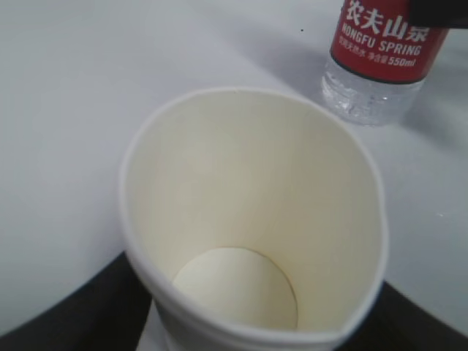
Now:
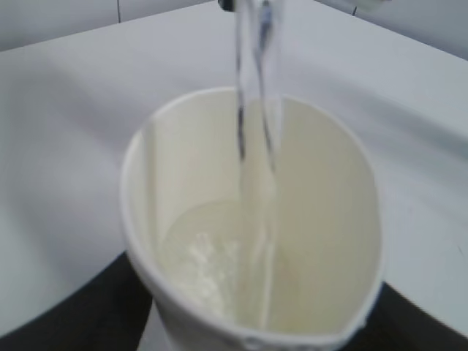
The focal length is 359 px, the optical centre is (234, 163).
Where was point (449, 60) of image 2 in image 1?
out of view
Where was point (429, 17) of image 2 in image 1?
out of view
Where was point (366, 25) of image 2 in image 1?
out of view
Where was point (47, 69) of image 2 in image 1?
out of view
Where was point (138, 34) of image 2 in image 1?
out of view
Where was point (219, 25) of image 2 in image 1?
out of view
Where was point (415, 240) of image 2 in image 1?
out of view
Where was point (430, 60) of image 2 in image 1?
out of view
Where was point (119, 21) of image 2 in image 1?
out of view
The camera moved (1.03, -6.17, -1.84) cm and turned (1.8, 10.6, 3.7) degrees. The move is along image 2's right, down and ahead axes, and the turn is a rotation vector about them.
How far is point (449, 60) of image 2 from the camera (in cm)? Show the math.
Match in image 1: out of view, so can't triangulate
Depth ≈ 57.2 cm
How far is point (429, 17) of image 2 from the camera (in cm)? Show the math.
Match in image 1: out of view, so can't triangulate
Depth ≈ 61.6 cm
